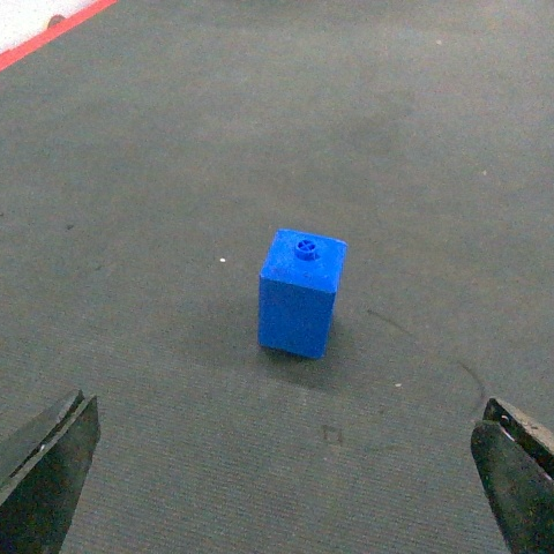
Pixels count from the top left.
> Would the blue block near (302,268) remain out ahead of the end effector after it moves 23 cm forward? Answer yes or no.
No
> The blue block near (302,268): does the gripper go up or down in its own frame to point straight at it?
Down
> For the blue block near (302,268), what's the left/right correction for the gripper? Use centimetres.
2.4 cm to the right
